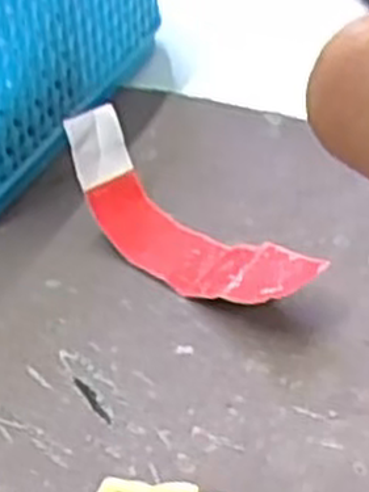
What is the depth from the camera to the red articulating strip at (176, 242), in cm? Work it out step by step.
Edge pixels: (65, 120), (300, 290)
Real size across the line of sight ≈ 7.5 cm
Apparent size = √((300 - 65)² + (290 - 120)²) = 290 px
Focal length ≈ 1030 px
Distance = focal length · real size / apparent size = 1030 · 7.5 / 290 = 26.6 cm
